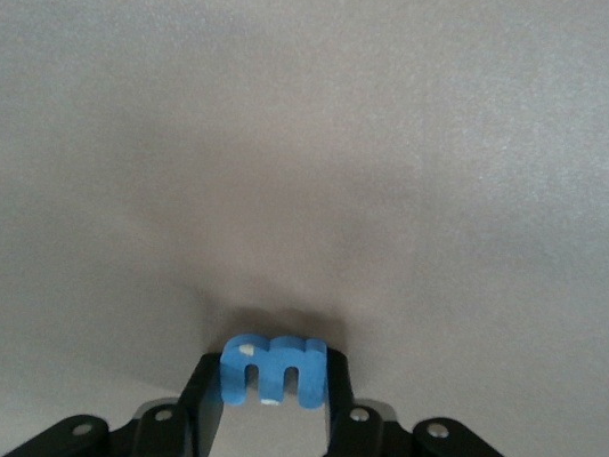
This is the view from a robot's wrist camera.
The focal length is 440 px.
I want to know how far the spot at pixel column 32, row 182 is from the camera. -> 13.8 centimeters
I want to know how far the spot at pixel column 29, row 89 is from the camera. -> 13.0 centimeters
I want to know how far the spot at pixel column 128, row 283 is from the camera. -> 14.8 centimeters
